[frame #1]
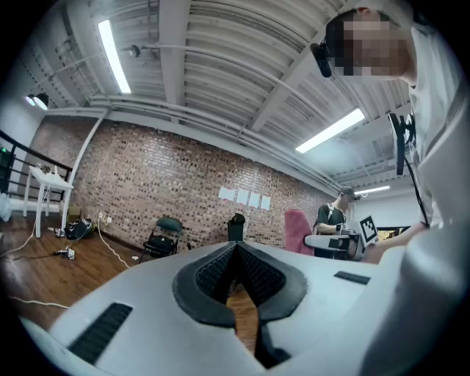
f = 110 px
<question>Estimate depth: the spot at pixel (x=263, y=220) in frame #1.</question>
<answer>232 cm</answer>
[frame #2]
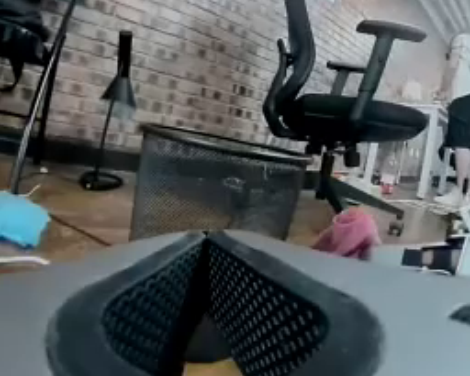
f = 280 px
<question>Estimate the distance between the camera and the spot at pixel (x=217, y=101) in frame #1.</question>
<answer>179 cm</answer>
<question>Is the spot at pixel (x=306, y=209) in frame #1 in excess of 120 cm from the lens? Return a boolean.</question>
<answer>true</answer>
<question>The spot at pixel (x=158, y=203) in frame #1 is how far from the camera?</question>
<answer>173 cm</answer>
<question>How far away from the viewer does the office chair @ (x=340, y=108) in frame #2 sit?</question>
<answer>87 cm</answer>
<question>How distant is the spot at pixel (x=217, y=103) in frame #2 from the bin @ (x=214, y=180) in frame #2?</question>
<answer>116 cm</answer>
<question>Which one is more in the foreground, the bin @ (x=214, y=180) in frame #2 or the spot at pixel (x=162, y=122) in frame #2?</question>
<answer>the bin @ (x=214, y=180) in frame #2</answer>
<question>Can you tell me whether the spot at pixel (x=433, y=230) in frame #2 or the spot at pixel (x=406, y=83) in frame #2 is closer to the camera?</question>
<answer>the spot at pixel (x=433, y=230) in frame #2</answer>
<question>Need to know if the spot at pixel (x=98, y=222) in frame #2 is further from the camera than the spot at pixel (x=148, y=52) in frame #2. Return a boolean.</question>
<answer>false</answer>
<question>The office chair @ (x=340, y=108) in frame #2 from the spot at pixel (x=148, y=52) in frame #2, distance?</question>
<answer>83 cm</answer>
